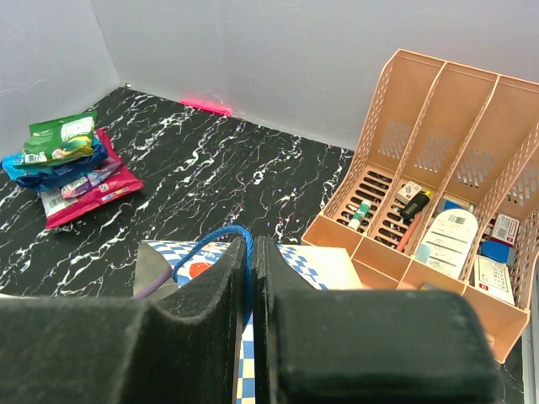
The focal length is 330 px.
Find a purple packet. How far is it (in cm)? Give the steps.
Location: (87, 183)
Edges: (62, 197), (117, 162)
Apparent size = sqrt((117 - 62)**2 + (197 - 162)**2) = 65 px
Physical size ~ 12.4 cm
Distance = focal length * physical size / apparent size = 330 * 12.4 / 65 = 63.0 cm
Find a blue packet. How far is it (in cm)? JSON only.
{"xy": [38, 178], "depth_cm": 61.2}
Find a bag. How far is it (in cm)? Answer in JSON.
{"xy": [61, 140], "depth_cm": 62.7}
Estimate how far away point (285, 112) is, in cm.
84.2
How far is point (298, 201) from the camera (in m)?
0.697
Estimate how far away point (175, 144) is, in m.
0.822
